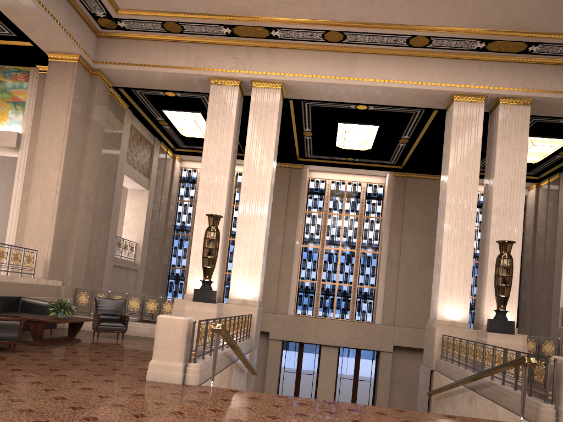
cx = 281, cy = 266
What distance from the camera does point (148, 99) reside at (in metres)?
13.9

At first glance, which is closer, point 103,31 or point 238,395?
point 238,395

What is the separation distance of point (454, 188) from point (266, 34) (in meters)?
5.59

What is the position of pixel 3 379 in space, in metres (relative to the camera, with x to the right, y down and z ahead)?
(-2.96, 1.20, 5.15)

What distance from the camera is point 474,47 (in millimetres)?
10847

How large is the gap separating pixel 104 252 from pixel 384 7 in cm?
937

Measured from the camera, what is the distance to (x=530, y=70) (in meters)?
11.0

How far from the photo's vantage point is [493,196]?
11.0 m

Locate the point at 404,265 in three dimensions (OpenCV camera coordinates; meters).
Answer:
(4.48, -0.03, 17.67)

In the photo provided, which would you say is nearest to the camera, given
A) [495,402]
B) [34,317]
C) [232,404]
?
[232,404]

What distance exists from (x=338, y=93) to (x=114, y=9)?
5.45 metres

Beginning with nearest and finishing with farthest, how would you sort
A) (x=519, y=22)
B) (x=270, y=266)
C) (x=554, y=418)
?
(x=554, y=418) < (x=519, y=22) < (x=270, y=266)

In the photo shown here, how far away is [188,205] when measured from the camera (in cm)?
1913

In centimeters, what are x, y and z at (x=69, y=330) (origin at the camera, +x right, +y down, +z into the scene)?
(-402, 121, 919)

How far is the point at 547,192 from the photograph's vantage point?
55.3 feet

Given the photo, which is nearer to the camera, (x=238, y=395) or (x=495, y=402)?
(x=238, y=395)

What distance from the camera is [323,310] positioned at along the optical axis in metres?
18.4

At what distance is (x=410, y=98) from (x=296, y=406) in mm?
9045

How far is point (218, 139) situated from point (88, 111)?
11.0 ft

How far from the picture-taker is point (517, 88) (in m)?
11.0

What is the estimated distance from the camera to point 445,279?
1097cm

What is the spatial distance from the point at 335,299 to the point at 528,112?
9.42 metres

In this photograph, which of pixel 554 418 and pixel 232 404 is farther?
pixel 554 418
